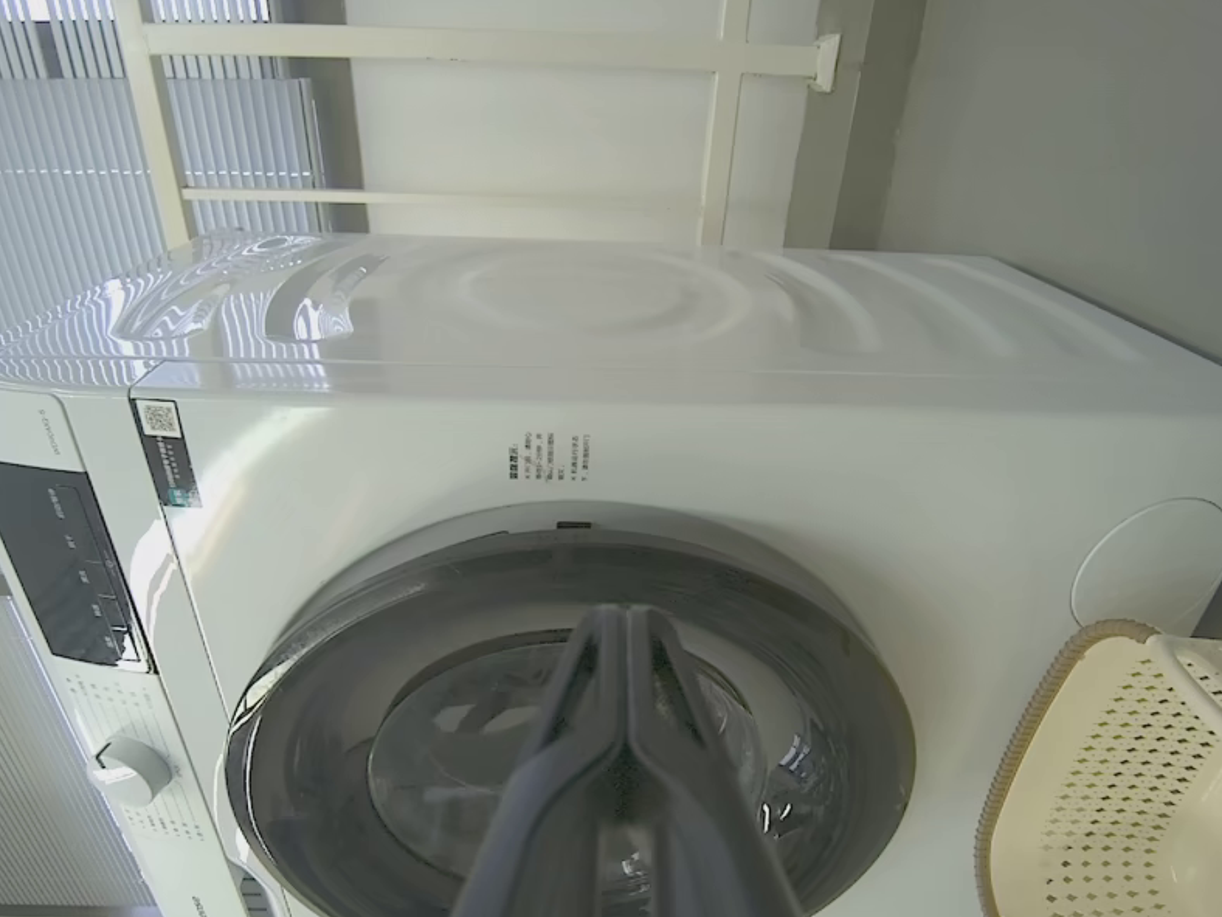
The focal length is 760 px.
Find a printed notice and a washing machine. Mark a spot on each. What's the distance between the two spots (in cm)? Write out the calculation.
Printed notice: at (549, 456), depth ≈ 41.5 cm
Washing machine: at (335, 453), depth ≈ 40.8 cm
Gap in the image plane ≈ 11.6 cm
Depth gap = 41.5 - 40.8 = 0.7 cm
Straight-line distance = √(gap in the image plane² + depth gap²) = √(11.6² + 0.7²) = 11.6 cm
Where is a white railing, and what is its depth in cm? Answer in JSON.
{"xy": [721, 53], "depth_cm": 101.2}
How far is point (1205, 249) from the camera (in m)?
0.518
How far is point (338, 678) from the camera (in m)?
0.437
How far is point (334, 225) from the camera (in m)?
1.166
